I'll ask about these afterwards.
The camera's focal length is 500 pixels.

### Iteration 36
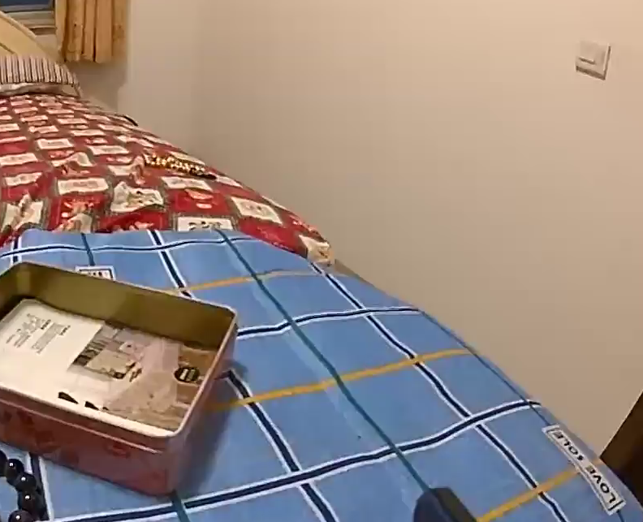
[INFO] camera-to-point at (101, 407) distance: 29.6 centimeters

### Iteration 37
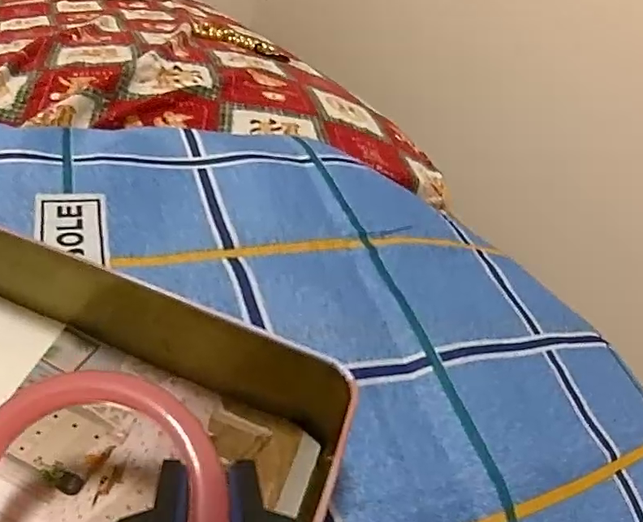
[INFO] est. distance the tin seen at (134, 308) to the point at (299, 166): 17.5 centimeters

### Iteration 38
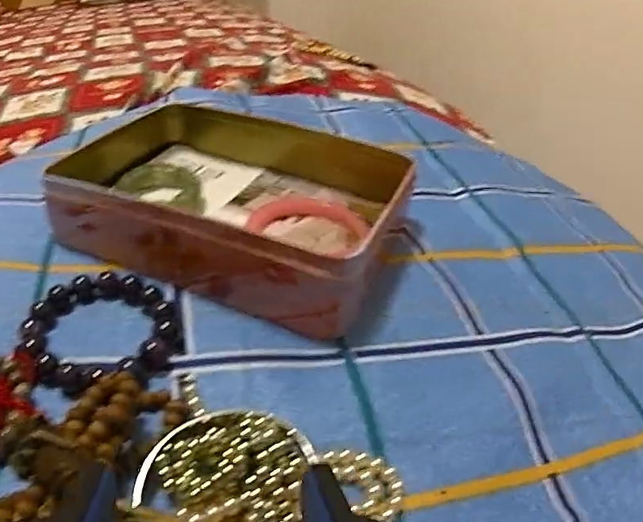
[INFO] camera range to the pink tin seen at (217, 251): 23.4 centimeters

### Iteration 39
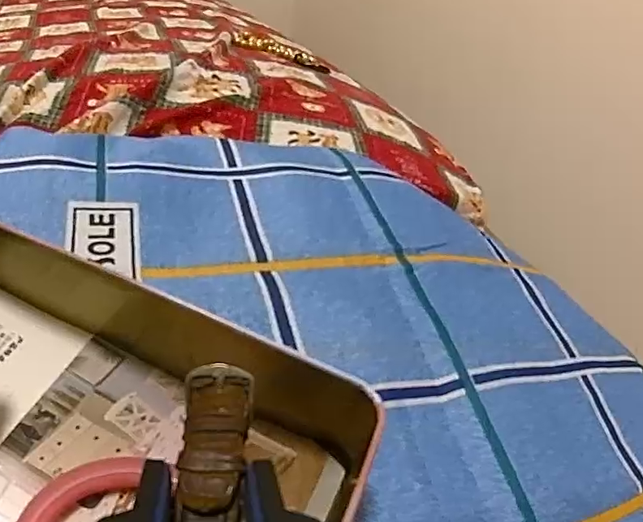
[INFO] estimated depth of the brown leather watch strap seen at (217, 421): 11.6 centimeters
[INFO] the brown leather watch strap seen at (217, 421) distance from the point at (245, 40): 60.4 centimeters

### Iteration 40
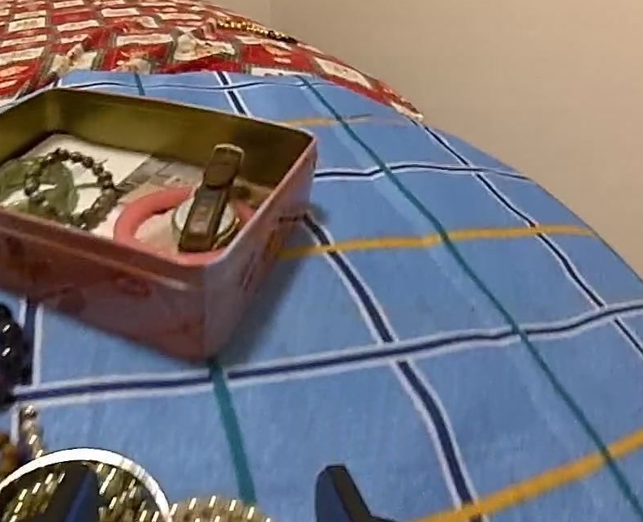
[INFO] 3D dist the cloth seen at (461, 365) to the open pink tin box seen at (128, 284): 14.5 centimeters
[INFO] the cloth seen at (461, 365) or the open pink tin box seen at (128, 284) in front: The open pink tin box
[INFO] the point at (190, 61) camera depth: 50.4 centimeters
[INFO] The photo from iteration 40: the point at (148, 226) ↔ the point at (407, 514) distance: 19.3 centimeters
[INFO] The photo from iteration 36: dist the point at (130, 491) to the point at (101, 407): 7.3 centimeters
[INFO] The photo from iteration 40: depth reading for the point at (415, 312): 23.8 centimeters
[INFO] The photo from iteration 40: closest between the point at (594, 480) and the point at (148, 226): The point at (594, 480)
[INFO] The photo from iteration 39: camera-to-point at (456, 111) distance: 144.4 centimeters
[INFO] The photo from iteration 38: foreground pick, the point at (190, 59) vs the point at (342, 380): The point at (342, 380)
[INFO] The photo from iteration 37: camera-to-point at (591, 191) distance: 105.3 centimeters
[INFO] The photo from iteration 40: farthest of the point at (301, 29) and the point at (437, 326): The point at (301, 29)
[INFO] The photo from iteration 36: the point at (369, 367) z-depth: 39.9 centimeters
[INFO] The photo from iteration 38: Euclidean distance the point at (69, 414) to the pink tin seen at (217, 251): 10.5 centimeters
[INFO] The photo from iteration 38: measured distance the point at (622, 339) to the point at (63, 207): 34.4 centimeters
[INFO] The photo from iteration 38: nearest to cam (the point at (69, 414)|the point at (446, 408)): The point at (69, 414)
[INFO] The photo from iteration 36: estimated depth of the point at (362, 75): 160.3 centimeters
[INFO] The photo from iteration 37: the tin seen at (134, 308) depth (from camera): 16.1 centimeters
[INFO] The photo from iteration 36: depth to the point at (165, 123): 248.9 centimeters
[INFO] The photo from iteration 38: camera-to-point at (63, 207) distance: 25.9 centimeters
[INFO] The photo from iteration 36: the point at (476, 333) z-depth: 140.9 centimeters
